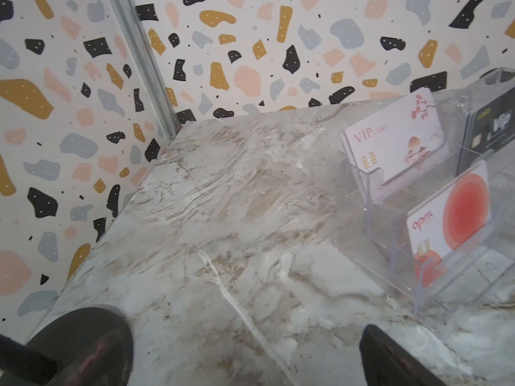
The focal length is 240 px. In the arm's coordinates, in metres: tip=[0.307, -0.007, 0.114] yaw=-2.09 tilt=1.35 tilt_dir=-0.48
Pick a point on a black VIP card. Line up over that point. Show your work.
Black VIP card: at (496, 127)
Going straight down, the gripper lands: below the image
Error right in the image ≈ 0.203 m
Error up in the image ≈ 0.143 m
Image right, in the arm's axes = (cos(yaw), sin(yaw)) = (cos(-2.09), sin(-2.09)) = (-0.496, -0.868)
Image up, in the arm's axes = (-sin(yaw), cos(yaw)) = (0.868, -0.496)
Move = error right × image right + error up × image up = 0.203 × (-0.496, -0.868) + 0.143 × (0.868, -0.496) = (0.023, -0.247) m
New position = tip + move = (0.307, -0.007) + (0.023, -0.247) = (0.330, -0.254) m
Distance to move = √(0.023² + (-0.247)²) = 0.248 m
Already lined up (within 0.02 m)? 0.248 ≥ 0.02, so no
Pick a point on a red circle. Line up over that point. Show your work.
Red circle: at (451, 211)
Going straight down, the gripper lands: below the image
Error right in the image ≈ 0.142 m
Error up in the image ≈ 0.084 m
Image right, in the arm's axes = (cos(yaw), sin(yaw)) = (cos(-2.09), sin(-2.09)) = (-0.496, -0.868)
Image up, in the arm's axes = (-sin(yaw), cos(yaw)) = (0.868, -0.496)
Move = error right × image right + error up × image up = 0.142 × (-0.496, -0.868) + 0.084 × (0.868, -0.496) = (0.002, -0.165) m
New position = tip + move = (0.307, -0.007) + (0.002, -0.165) = (0.309, -0.172) m
Distance to move = √(0.002² + (-0.165)²) = 0.165 m
Already lined up (within 0.02 m)? 0.165 ≥ 0.02, so no
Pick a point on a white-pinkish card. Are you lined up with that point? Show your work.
White-pinkish card: at (396, 141)
Going straight down, the gripper lands: below the image
Error right in the image ≈ 0.119 m
Error up in the image ≈ 0.127 m
Image right, in the arm's axes = (cos(yaw), sin(yaw)) = (cos(-2.09), sin(-2.09)) = (-0.496, -0.868)
Image up, in the arm's axes = (-sin(yaw), cos(yaw)) = (0.868, -0.496)
Move = error right × image right + error up × image up = 0.119 × (-0.496, -0.868) + 0.127 × (0.868, -0.496) = (0.051, -0.166) m
New position = tip + move = (0.307, -0.007) + (0.051, -0.166) = (0.358, -0.173) m
Distance to move = √(0.051² + (-0.166)²) = 0.174 m
Lined up (within 0.02 m)? 0.174 ≥ 0.02, so no
